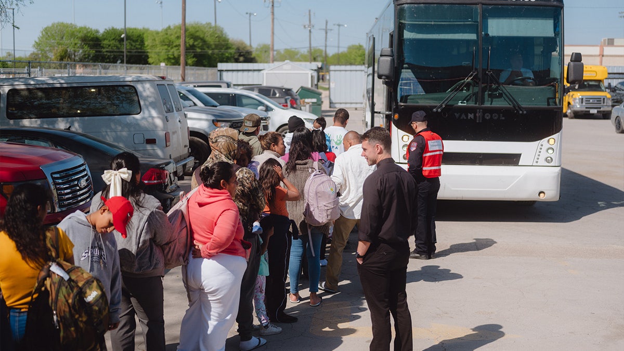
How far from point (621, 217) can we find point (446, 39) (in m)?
4.77

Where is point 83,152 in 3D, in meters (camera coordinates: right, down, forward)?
(-3.22, -0.32, 8.59)

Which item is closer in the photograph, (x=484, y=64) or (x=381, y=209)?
(x=381, y=209)

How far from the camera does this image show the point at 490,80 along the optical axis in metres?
9.71

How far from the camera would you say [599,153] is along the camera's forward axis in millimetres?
20688

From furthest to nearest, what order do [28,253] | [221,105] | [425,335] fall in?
[221,105], [425,335], [28,253]

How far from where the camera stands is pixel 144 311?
14.6 feet

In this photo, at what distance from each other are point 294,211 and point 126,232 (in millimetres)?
2441

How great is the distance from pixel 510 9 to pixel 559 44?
96 centimetres

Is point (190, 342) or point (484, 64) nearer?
point (190, 342)

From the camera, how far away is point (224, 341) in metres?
4.68

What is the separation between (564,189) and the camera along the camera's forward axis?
558 inches

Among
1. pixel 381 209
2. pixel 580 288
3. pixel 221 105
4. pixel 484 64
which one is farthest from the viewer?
pixel 221 105

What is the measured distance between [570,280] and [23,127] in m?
7.51

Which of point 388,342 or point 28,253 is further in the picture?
point 388,342

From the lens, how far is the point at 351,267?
7.88 metres

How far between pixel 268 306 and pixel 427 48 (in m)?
5.56

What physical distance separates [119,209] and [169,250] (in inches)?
28.4

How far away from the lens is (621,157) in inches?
770

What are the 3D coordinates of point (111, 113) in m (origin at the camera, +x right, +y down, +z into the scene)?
(-3.61, -1.12, 10.95)

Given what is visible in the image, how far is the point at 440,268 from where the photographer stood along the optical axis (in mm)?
7832

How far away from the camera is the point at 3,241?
127 inches

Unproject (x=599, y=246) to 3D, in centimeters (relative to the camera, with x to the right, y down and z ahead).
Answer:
(425, 105, 901)
